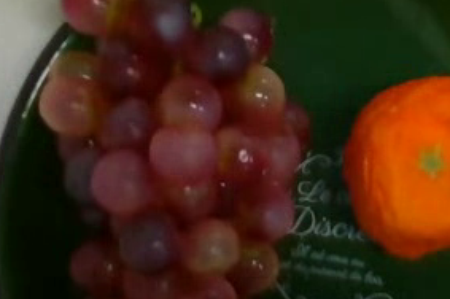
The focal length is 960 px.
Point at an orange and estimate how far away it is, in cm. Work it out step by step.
Position in the image: (426, 158)
Edges: (406, 83), (447, 247)
Size in the image = √((447 − 406)² + (247 − 83)²) = 169 px
Real size ≈ 5.6 cm
Depth = focal length × real size / size in the image = 960 × 5.6 / 169 = 31.8 cm
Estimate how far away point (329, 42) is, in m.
0.36
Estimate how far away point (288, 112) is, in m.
0.34
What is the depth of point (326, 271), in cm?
35.3
